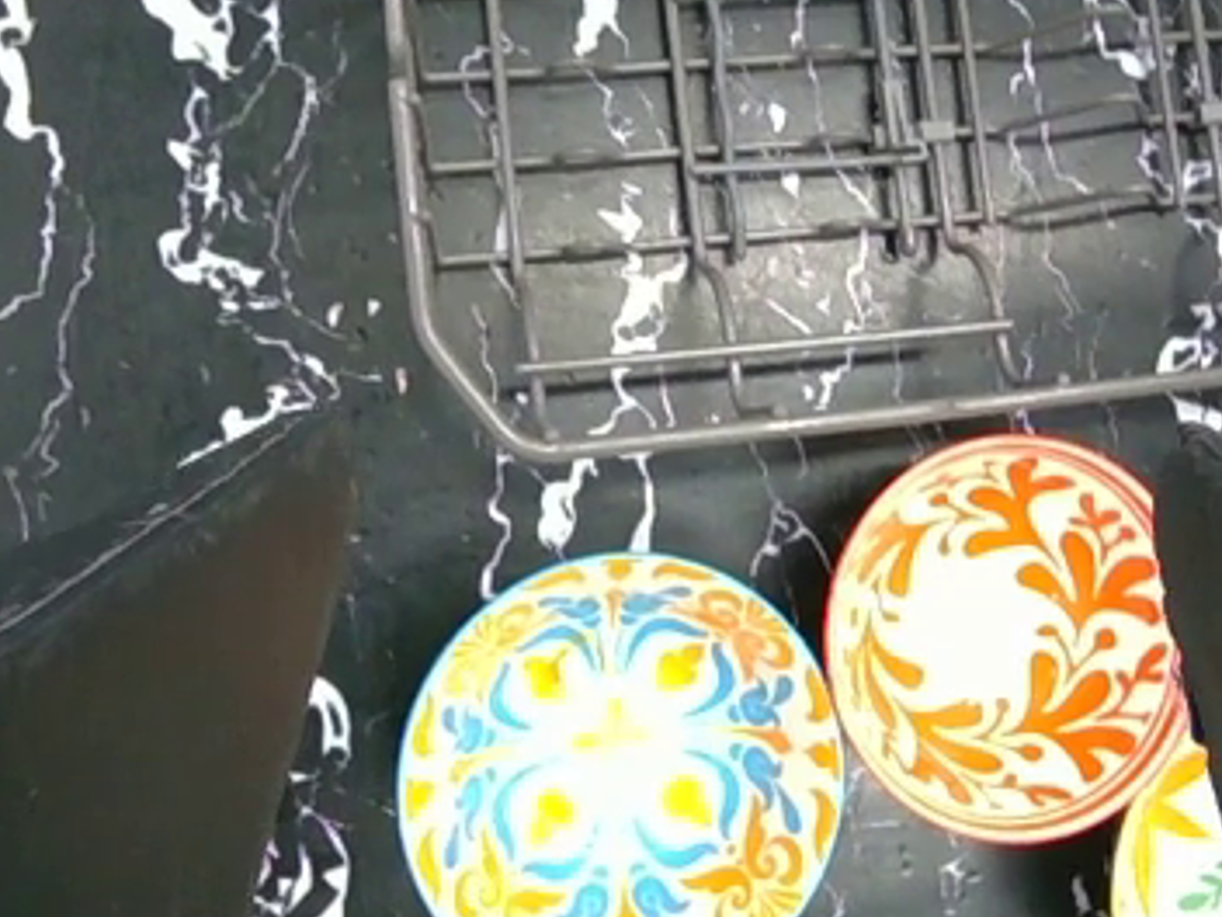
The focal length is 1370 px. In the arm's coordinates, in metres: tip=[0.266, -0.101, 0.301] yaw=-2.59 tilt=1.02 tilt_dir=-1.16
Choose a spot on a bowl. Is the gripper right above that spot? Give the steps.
Bowl: at (623, 741)
Spot straight below the gripper: (569, 439)
Offset right in the picture ≈ 0.018 m
Offset up in the picture ≈ -0.091 m
Picture right, in the arm's axes = (cos(yaw), sin(yaw)) = (cos(-2.59), sin(-2.59)) = (-0.852, -0.524)
Picture up, in the arm's axes = (-sin(yaw), cos(yaw)) = (0.524, -0.852)
Move = offset right × picture right + offset up × picture up = 0.018 × (-0.852, -0.524) + (-0.091) × (0.524, -0.852) = (-0.063, 0.068) m
Target = tip + move = (0.266, -0.101) + (-0.063, 0.068) = (0.203, -0.033) m
Distance to move = √((-0.063)² + 0.068²) = 0.093 m
Lined up (within 0.02 m)? 0.093 ≥ 0.02, so no
